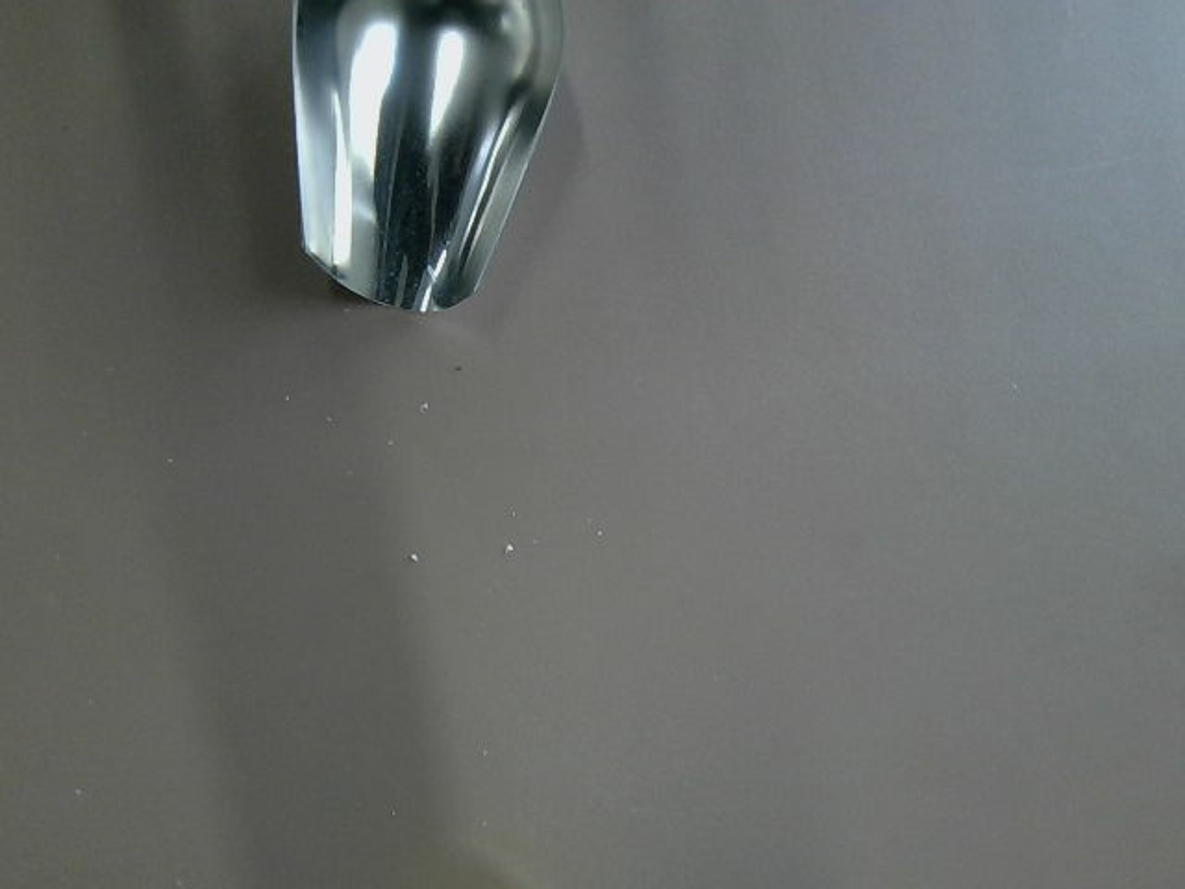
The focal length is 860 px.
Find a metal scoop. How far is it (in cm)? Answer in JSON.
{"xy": [421, 93], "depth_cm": 31.5}
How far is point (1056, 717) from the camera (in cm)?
36.6
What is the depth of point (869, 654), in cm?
36.2
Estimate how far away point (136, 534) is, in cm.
34.9
